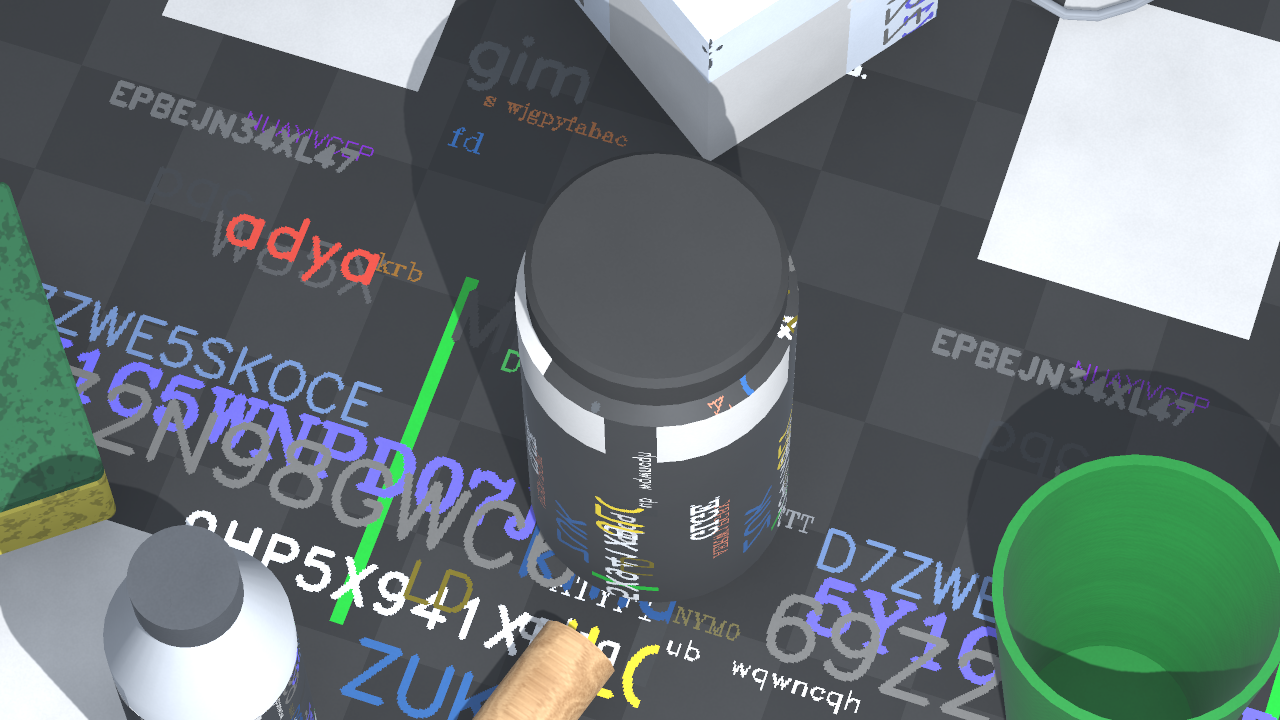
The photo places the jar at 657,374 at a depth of 1106 millimetres.
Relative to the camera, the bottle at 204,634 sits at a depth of 1109 millimetres.
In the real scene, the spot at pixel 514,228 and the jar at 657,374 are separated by 201 millimetres, point to point.
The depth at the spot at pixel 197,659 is 1121 millimetres.
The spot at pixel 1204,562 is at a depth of 1171 millimetres.
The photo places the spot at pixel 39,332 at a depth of 1243 millimetres.
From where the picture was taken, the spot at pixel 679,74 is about 1278 millimetres away.
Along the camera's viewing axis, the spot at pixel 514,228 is 1296 millimetres out.
